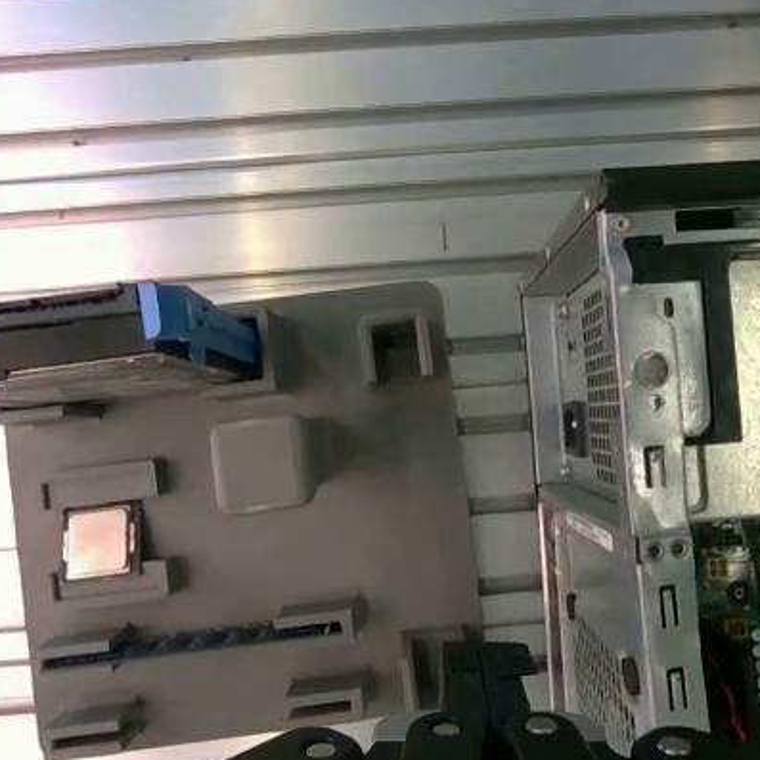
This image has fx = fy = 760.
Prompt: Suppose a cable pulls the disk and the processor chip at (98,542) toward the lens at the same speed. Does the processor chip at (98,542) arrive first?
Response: no

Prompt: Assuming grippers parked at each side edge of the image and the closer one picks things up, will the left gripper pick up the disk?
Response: yes

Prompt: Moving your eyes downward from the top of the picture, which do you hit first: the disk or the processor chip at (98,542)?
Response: the disk

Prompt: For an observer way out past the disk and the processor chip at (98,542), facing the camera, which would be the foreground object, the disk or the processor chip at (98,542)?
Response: the processor chip

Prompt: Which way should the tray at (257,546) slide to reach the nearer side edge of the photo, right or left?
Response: left

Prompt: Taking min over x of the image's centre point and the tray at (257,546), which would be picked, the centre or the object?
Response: the object

